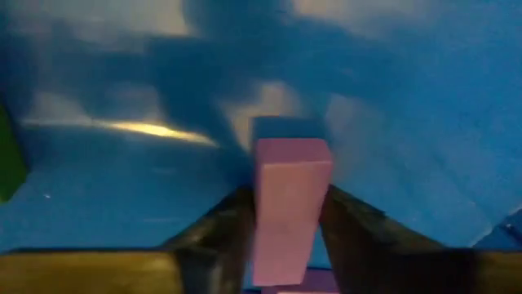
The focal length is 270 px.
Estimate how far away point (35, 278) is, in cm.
3.6
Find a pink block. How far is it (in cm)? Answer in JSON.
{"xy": [292, 159], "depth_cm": 8.7}
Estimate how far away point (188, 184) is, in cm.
10.5
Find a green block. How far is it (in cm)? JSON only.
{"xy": [13, 170], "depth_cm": 8.7}
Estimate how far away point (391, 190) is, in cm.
11.7
